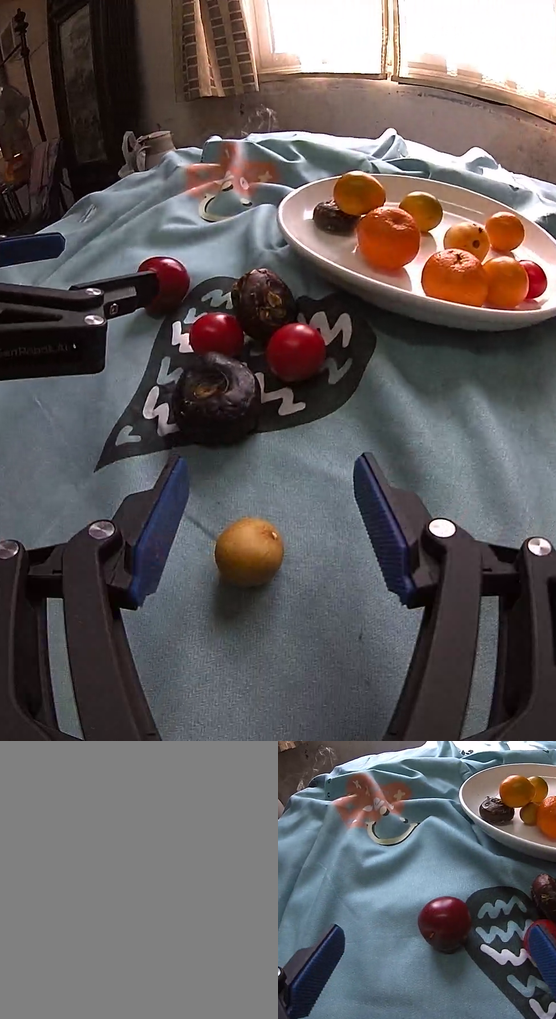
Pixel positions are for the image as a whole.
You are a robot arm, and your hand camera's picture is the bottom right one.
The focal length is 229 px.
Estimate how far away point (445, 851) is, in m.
0.24
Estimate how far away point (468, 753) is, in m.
0.50
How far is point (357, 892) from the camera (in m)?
0.21
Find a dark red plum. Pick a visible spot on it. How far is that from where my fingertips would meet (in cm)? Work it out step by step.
Where the fingertips would meet: pixel (434, 919), depth: about 13.1 cm
Dark red plum: pixel (444, 923), depth: about 15.1 cm
Ahead = object depth - fingertip depth = 15.1 - 13.1 = 2.0 cm
Right of the fingertips: about 0.6 cm
Down from the fingertips: about 0.8 cm
Distance = sqrt(ahead^2 + right^2 + down^2) = sqrt(2.0^2 + 0.6^2 + 0.8^2) = 2.2 cm
